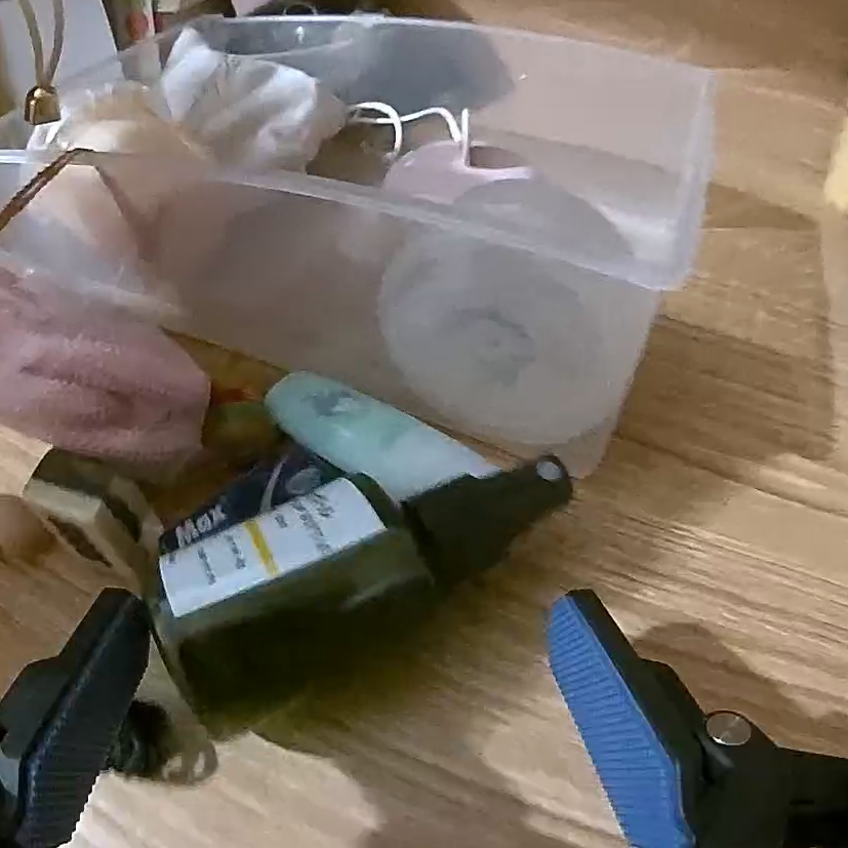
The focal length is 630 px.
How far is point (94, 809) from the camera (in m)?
0.119
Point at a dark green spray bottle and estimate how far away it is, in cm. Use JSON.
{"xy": [272, 606], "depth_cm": 11.4}
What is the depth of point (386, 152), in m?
0.281
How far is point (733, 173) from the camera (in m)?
0.269
